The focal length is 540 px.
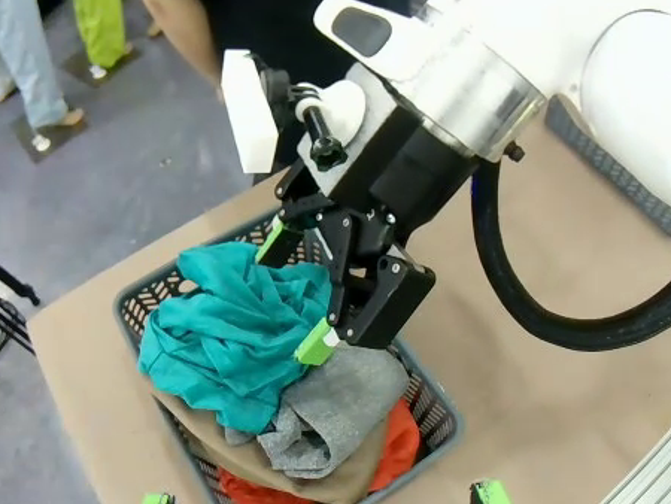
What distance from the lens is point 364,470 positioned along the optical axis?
1.411 ft

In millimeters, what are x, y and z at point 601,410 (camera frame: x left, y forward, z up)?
(-310, 555, -177)

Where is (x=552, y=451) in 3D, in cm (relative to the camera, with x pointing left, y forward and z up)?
(-24.1, 53.3, -21.3)

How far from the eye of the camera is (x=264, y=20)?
738 millimetres

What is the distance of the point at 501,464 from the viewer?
529mm

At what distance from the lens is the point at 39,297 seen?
1630 millimetres

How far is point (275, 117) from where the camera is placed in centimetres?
26.5

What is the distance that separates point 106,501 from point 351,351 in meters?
0.33

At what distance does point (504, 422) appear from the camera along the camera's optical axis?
0.55 m

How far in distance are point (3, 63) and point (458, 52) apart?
257.9cm

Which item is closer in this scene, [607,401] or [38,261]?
[607,401]

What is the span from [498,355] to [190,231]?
1.376 ft

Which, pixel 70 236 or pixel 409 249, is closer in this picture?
pixel 409 249

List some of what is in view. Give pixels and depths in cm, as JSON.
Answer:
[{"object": "orange-red T-shirt", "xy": [400, 434], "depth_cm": 47.0}, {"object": "tan T-shirt", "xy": [325, 485], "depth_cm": 41.5}]

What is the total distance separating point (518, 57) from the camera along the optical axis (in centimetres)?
25.1

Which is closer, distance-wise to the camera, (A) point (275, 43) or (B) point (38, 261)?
(A) point (275, 43)

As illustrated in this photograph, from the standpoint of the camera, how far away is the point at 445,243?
0.68m

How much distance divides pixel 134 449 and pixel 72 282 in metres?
1.29
